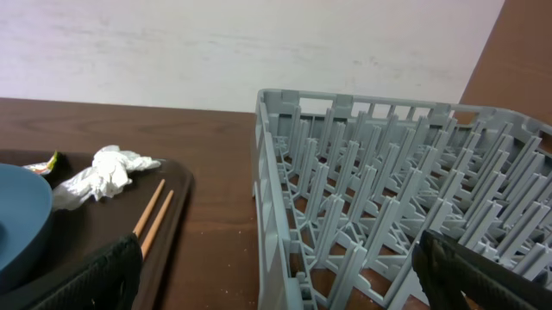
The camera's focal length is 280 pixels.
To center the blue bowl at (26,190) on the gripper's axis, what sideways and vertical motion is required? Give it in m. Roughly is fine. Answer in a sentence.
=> The sideways and vertical offset from the gripper's axis to the blue bowl at (26,190) is 0.26 m left and 0.08 m down.
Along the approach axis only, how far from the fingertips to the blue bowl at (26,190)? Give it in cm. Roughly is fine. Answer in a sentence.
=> For the fingertips to be even with the blue bowl at (26,190), the arm must advance 17 cm.
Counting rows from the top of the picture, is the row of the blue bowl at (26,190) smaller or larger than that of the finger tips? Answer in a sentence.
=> The row number is smaller for the blue bowl at (26,190).
